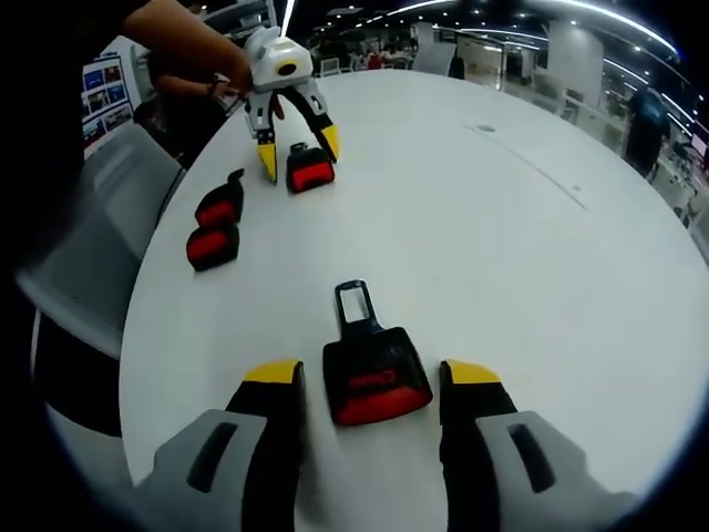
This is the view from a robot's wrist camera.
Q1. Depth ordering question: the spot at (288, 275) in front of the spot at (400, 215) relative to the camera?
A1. Yes

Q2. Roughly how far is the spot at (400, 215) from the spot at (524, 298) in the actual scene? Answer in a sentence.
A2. The spot at (400, 215) and the spot at (524, 298) sit about 126 mm from each other.

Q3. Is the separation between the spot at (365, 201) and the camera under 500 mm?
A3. Yes

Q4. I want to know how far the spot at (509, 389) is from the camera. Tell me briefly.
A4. The depth of the spot at (509, 389) is 102 mm.

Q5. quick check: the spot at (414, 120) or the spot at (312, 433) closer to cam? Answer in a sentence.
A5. Measured from the camera, the closer of the spot at (414, 120) and the spot at (312, 433) is the spot at (312, 433).

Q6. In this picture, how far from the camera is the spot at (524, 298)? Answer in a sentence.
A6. From the look of it, the spot at (524, 298) is 138 mm from the camera.

